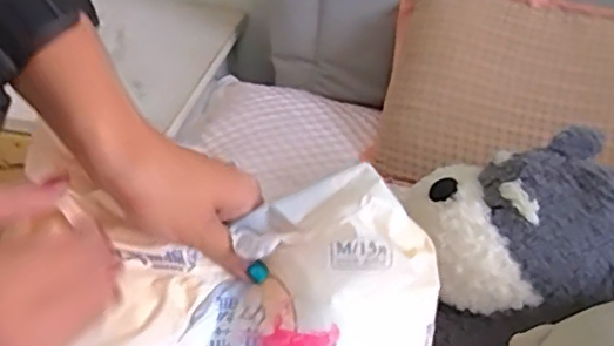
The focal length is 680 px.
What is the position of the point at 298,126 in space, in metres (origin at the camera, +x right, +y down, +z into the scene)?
(-0.009, -0.060, 0.933)

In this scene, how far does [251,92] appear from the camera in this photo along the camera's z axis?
1001 mm

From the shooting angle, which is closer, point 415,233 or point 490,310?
point 415,233

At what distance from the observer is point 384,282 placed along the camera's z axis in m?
0.372

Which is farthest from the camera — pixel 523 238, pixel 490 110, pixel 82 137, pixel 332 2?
pixel 332 2

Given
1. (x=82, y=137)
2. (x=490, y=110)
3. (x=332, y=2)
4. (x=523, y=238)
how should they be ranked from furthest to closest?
(x=332, y=2) → (x=490, y=110) → (x=523, y=238) → (x=82, y=137)

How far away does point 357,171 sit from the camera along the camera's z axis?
0.407 meters

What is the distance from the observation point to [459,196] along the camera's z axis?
597 millimetres

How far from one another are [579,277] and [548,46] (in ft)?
1.314

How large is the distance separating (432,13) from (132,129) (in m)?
0.589

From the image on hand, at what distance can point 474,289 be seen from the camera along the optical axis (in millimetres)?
562

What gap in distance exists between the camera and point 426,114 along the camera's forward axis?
2.750ft

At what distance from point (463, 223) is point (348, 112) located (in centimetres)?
43.4

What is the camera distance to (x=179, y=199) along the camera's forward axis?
1.229ft

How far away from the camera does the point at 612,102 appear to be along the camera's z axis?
82.2 cm

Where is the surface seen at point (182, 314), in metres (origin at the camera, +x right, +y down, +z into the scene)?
(-0.069, 0.080, 0.384)

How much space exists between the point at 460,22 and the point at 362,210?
1.835ft

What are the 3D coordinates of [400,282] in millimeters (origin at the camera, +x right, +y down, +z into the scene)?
(53, 61, 373)

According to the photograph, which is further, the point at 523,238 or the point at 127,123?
the point at 523,238

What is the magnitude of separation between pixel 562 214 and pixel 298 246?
0.283 meters

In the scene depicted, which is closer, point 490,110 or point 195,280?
point 195,280

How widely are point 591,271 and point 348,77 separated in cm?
53.3

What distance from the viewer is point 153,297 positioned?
385mm
